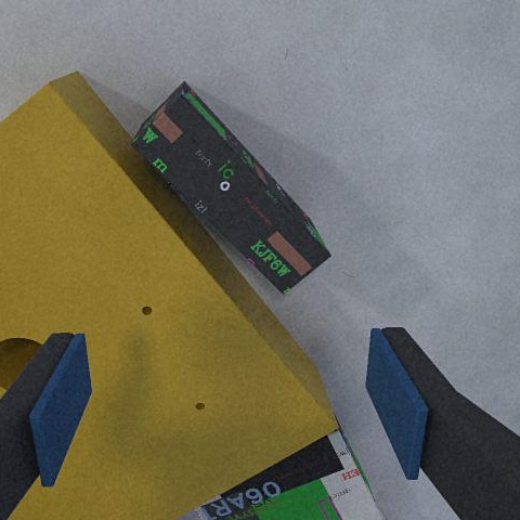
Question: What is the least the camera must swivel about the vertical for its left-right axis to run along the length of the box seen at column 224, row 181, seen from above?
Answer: About 49°.

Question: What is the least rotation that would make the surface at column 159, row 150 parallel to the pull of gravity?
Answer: About 90°.

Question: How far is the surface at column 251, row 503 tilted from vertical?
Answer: About 90°.

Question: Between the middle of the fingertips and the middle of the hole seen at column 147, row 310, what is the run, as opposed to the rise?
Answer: About 5 centimeters.

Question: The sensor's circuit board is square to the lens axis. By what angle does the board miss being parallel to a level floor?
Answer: About 26°.

